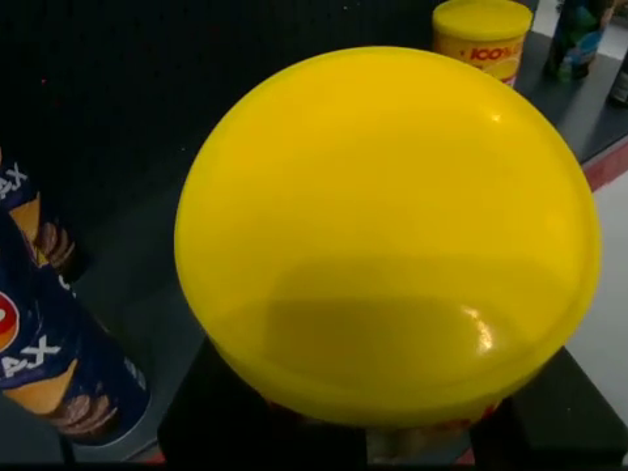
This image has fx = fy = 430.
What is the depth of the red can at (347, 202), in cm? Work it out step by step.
Real size ≈ 6.6 cm
Edges: (243, 98), (526, 381)
Size in pixels = sqrt((526 - 243)^2 + (381 - 98)^2) = 400 px
Distance from the camera = focal length * real size / size in pixels = 430 * 6.6 / 400 = 7.1 cm
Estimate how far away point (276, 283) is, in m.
0.062
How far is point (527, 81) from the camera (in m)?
0.656
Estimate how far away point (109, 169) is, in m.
0.477
